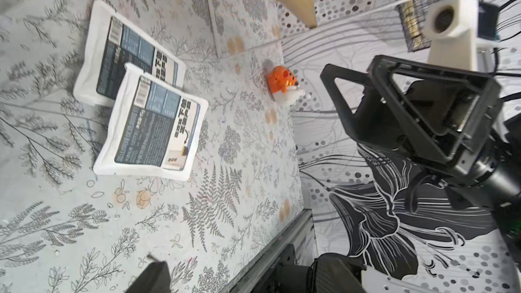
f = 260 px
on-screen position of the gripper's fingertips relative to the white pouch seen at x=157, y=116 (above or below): below
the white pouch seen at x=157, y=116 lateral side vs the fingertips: left
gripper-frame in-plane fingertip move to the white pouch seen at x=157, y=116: 0.08 meters to the left and 0.03 meters down
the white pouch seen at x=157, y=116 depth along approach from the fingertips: 0.18 meters
